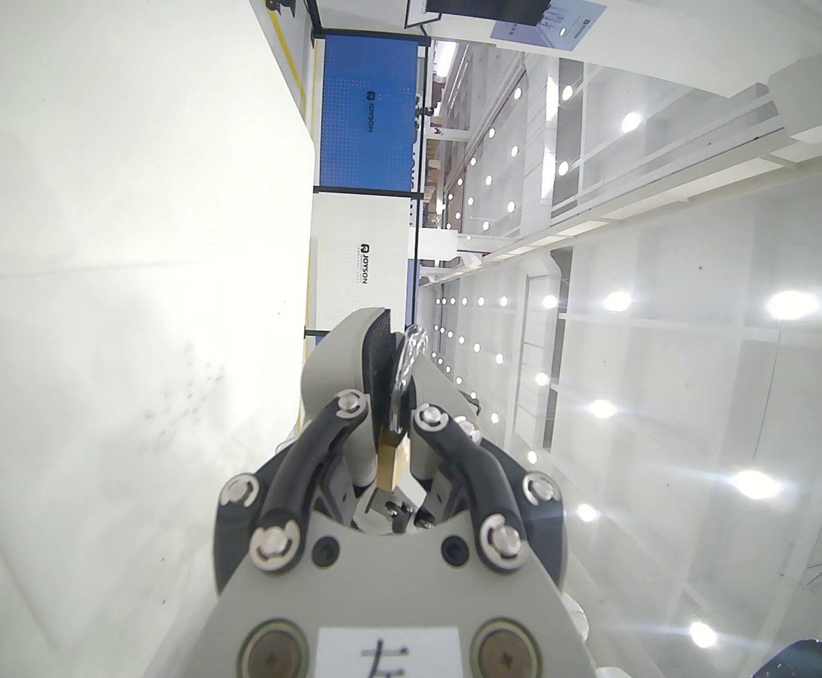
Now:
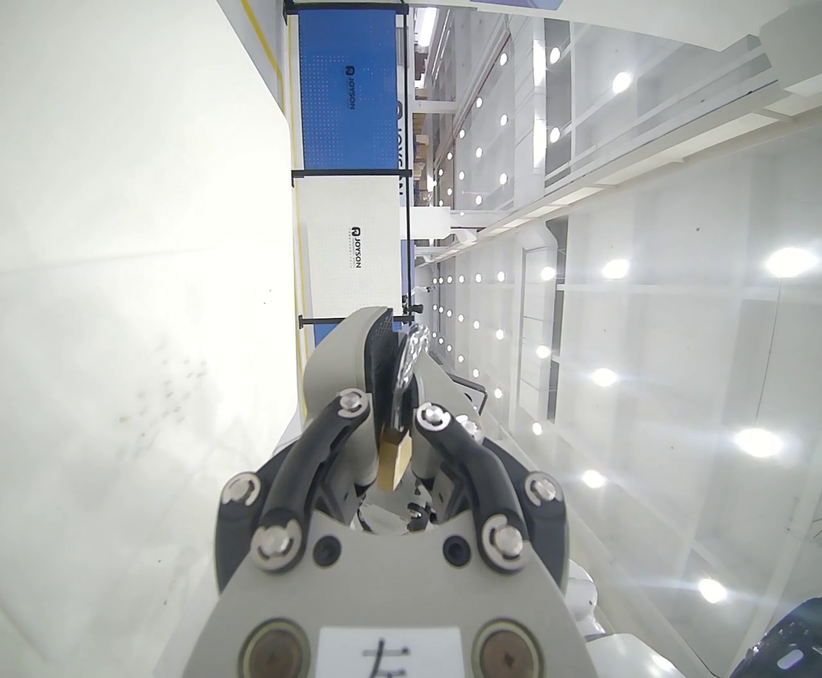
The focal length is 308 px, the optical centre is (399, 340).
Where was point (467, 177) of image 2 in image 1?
[476, 203]
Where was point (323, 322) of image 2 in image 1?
[325, 334]
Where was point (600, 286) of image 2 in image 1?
[602, 318]
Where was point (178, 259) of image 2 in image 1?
[210, 267]
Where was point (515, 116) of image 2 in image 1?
[526, 148]
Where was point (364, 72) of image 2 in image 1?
[384, 98]
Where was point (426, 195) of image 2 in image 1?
[434, 217]
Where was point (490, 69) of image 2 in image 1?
[504, 102]
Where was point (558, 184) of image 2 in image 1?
[564, 216]
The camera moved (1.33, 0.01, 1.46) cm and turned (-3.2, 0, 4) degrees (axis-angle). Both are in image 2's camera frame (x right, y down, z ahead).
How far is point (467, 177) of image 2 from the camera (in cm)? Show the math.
Match in image 1: (476, 203)
Lens distortion: small
Without the rotation = (476, 203) rotated by (3.2, 0, -4) degrees = (468, 177)
Disparity in x = 468 - 467 = 1 px, too small to triangulate
Estimated depth: about 721.9 cm
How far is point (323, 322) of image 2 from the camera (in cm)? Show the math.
Match in image 1: (325, 334)
Lens distortion: small
Without the rotation = (325, 334) rotated by (3.2, 0, -4) degrees = (324, 322)
Disparity in x = 324 - 323 = 1 px, too small to triangulate
Estimated depth: about 309.7 cm
